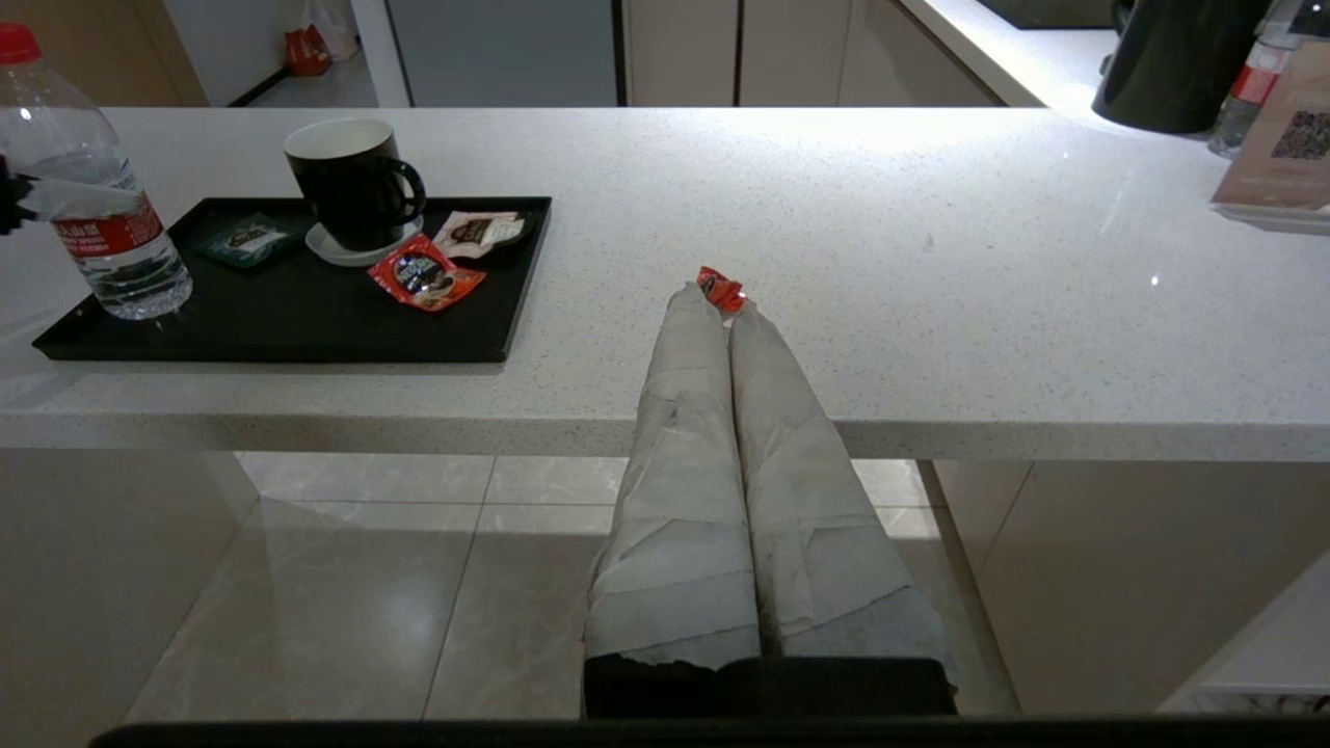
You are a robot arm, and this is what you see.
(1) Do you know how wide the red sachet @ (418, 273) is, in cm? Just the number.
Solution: 7.3
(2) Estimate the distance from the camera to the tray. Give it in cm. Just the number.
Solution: 54.7
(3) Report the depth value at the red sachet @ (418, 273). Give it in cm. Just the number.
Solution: 56.4
